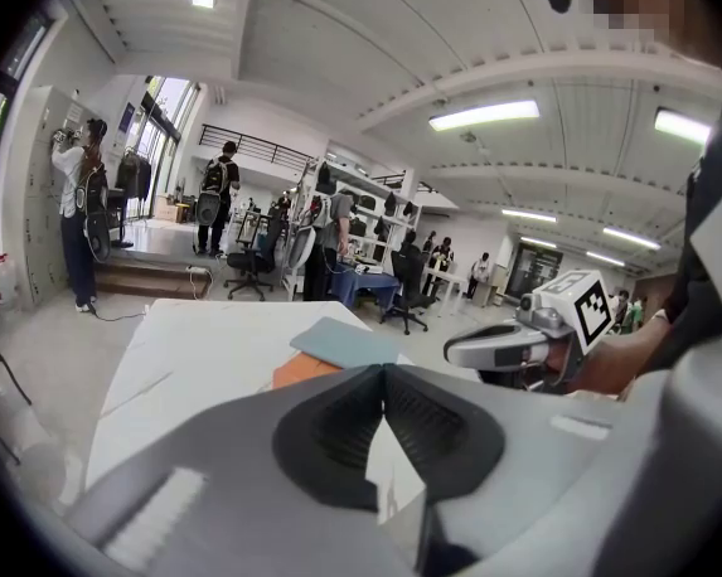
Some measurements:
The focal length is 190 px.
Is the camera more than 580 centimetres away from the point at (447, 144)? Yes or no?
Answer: no
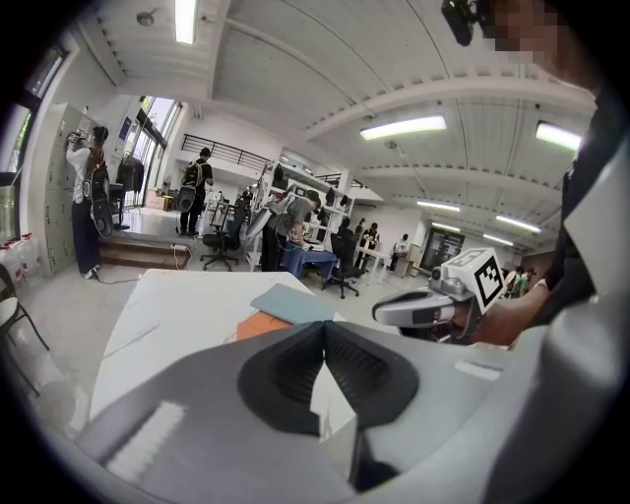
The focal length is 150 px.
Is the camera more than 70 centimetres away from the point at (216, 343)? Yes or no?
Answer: no
